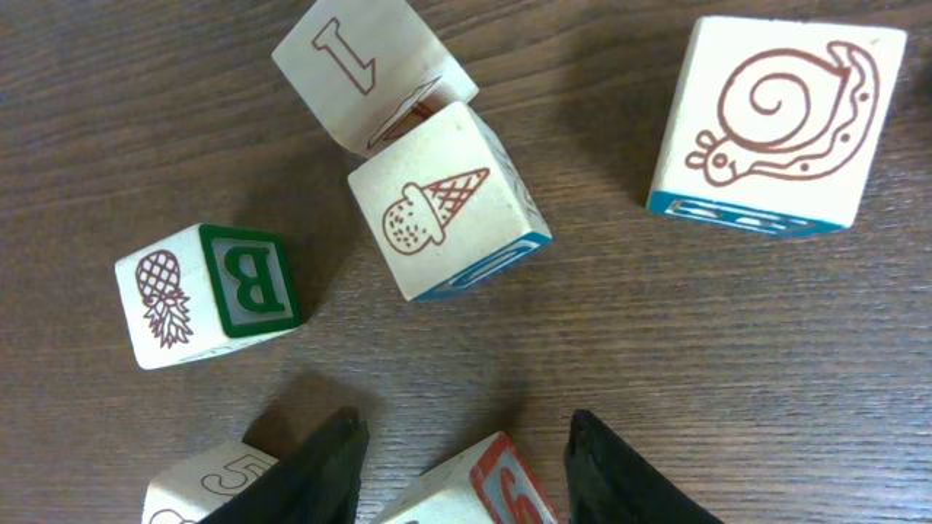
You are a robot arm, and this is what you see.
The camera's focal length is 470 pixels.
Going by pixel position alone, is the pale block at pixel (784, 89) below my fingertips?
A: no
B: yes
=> A: no
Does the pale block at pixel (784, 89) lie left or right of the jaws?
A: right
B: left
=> A: right
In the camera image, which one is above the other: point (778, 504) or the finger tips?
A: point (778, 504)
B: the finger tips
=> B: the finger tips
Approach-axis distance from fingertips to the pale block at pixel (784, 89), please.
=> 9 millimeters
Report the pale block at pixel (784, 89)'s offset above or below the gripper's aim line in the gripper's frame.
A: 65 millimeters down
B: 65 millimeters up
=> B: 65 millimeters up
